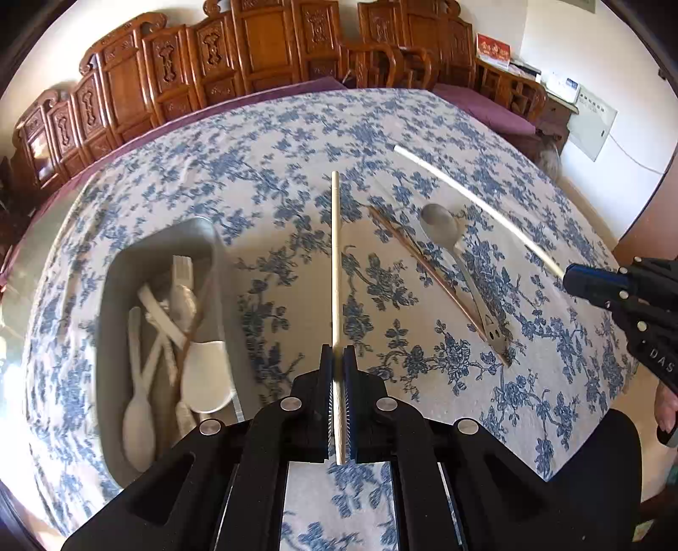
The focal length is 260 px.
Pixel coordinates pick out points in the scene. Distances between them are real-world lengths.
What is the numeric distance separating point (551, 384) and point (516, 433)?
0.199 ft

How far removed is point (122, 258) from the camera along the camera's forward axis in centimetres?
18.3

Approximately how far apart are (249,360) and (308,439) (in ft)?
0.43

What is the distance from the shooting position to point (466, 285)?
8.70 inches

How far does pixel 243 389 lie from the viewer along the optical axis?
0.14 meters

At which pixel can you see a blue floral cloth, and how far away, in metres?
[276, 148], 0.354 metres

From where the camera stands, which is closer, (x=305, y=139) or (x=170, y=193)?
(x=170, y=193)

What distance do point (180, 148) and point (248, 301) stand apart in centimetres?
41.7

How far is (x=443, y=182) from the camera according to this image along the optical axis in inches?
11.98

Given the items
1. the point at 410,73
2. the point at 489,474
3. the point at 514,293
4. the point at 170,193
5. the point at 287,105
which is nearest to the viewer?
the point at 489,474

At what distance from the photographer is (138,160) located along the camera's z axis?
15.50 inches

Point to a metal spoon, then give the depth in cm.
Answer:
(449, 237), 24.5 cm

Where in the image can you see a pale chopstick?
(336, 254)

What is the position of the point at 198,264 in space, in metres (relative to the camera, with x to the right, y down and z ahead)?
(-0.139, -0.024, 0.231)

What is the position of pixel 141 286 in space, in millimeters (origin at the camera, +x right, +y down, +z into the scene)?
(-200, -2, 210)

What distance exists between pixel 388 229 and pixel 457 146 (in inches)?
10.57

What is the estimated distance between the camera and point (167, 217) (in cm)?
28.0

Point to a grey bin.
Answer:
[112, 297]

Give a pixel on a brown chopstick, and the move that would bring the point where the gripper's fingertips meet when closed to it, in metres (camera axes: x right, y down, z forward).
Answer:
(428,267), offset (0.082, -0.054, 0.096)

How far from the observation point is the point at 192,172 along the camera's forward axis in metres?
0.33

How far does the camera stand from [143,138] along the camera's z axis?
77.0 cm
